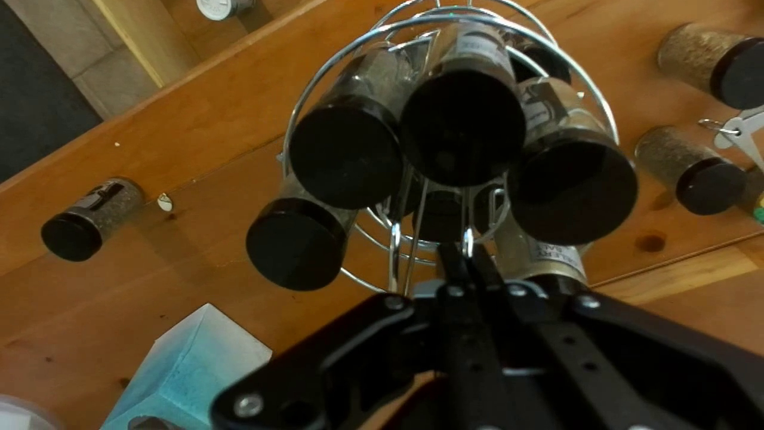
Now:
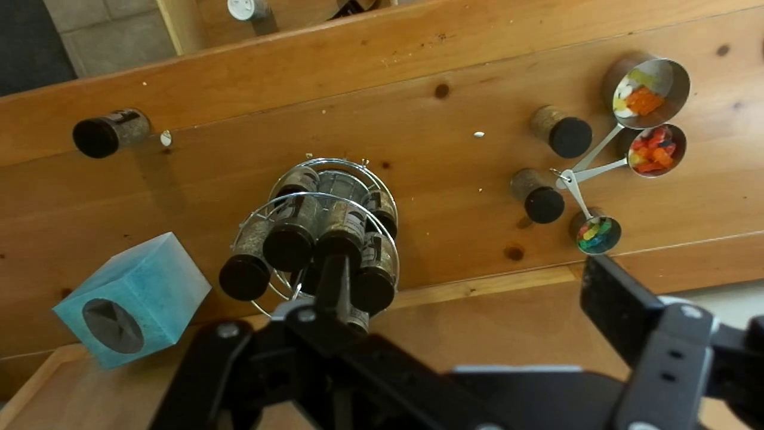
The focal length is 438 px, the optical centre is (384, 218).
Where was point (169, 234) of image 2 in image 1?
[206, 306]
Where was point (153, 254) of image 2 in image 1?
[191, 343]
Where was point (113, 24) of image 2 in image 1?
[117, 54]
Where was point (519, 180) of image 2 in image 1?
[651, 149]
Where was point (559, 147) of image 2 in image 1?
[728, 91]
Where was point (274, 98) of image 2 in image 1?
[278, 121]
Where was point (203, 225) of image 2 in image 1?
[241, 289]
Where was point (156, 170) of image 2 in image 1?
[168, 240]
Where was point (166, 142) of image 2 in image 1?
[166, 207]
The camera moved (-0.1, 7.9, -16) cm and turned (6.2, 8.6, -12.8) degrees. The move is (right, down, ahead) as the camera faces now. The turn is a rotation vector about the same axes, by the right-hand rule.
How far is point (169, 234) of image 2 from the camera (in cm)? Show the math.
In image 1: (206, 306)
Lens distortion: small
With the camera's turn undone = (206, 306) rotated by (-6.2, -8.6, 12.8) degrees = (96, 311)
Shift in y = 311 − 234 = 77 px
Pixels from centre = 311 − 218 = 93 px
Depth = (focal length × move down − pixels from centre × move ahead) / shift = (438 × 7.9 − 93 × (-16)) / 77 = (3460.2 − (-1488)) / 77 = 4948.2 / 77 = 64.3 cm
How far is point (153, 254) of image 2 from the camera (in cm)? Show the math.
In image 1: (191, 343)
Lens distortion: small
With the camera's turn undone = (191, 343) rotated by (-6.2, -8.6, 12.8) degrees = (66, 349)
Shift in y = 349 − 254 = 95 px
Pixels from centre = 349 − 218 = 131 px
Depth = (focal length × move down − pixels from centre × move ahead) / shift = (438 × 7.9 − 131 × (-16)) / 95 = (3460.2 − (-2096)) / 95 = 5556.2 / 95 = 58.5 cm
